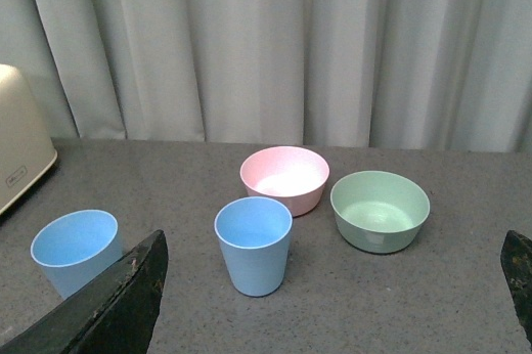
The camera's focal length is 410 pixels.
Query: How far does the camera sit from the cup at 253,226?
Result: 17.7 in
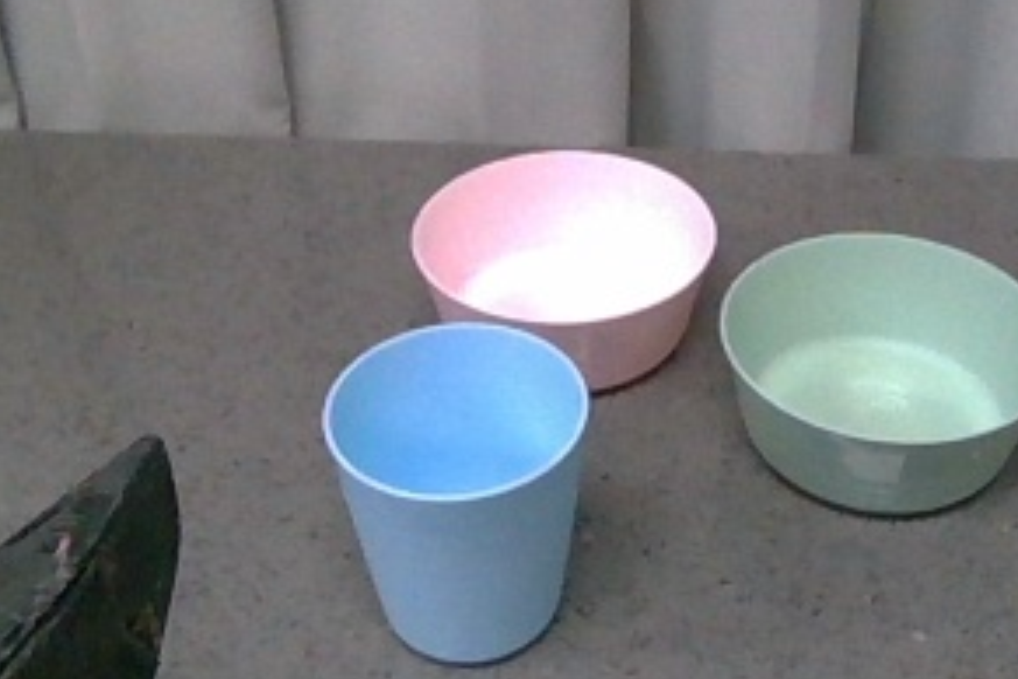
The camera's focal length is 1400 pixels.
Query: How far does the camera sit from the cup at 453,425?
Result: 17.8 in
